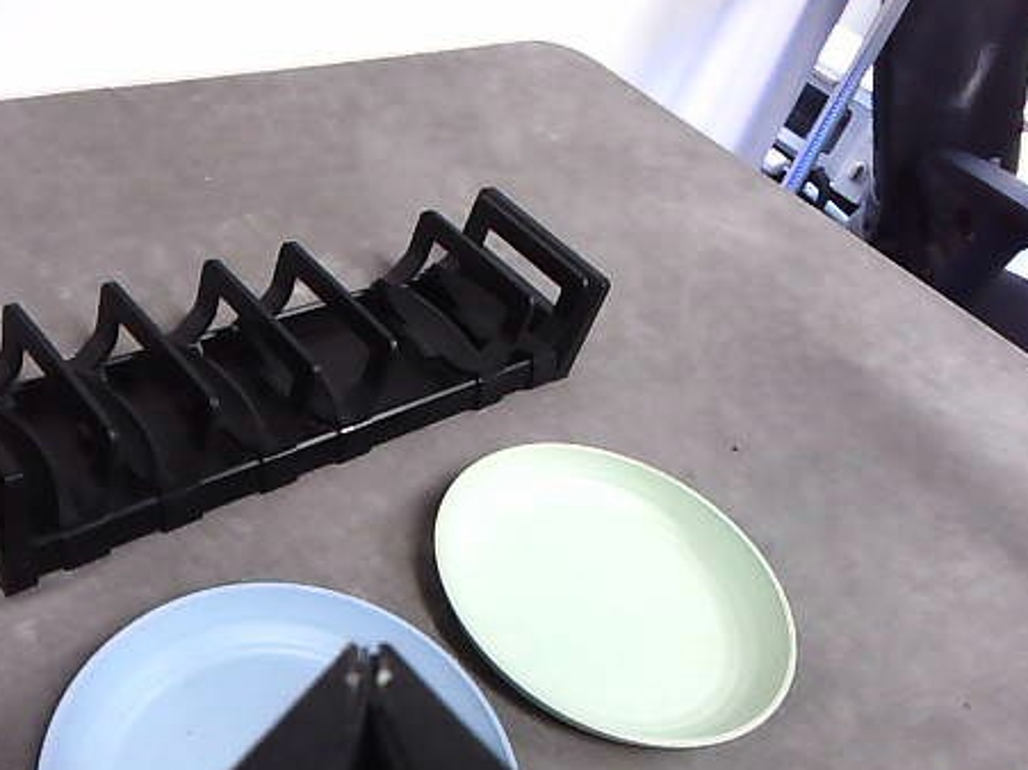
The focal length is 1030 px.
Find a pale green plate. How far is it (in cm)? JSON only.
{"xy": [602, 582], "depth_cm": 57.4}
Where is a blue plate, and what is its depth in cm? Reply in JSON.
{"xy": [176, 698], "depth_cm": 46.3}
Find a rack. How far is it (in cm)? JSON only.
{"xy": [74, 459], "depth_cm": 51.5}
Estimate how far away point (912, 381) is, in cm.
80.3
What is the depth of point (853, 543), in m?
0.651
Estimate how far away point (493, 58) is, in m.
1.055
